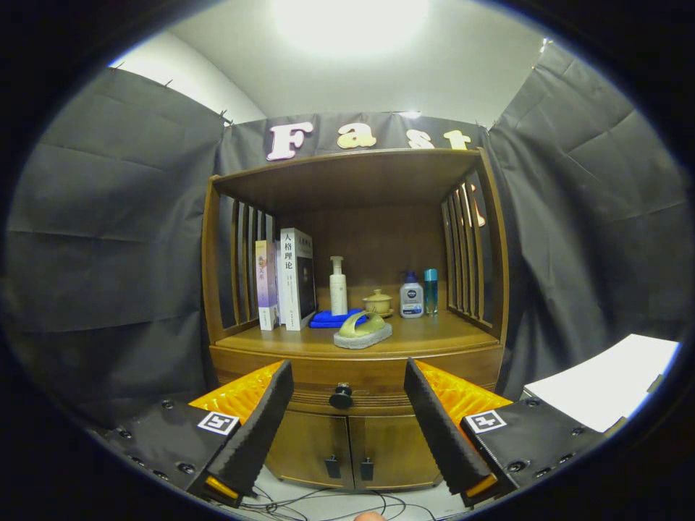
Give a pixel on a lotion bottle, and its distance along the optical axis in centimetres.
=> 411,295, 58.7 centimetres
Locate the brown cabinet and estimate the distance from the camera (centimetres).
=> 354,304, 70.7 centimetres
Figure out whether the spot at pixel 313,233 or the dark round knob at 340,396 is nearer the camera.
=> the dark round knob at 340,396
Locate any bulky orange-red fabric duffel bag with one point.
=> I'd need a view that shows the bulky orange-red fabric duffel bag, and this one doesn't.
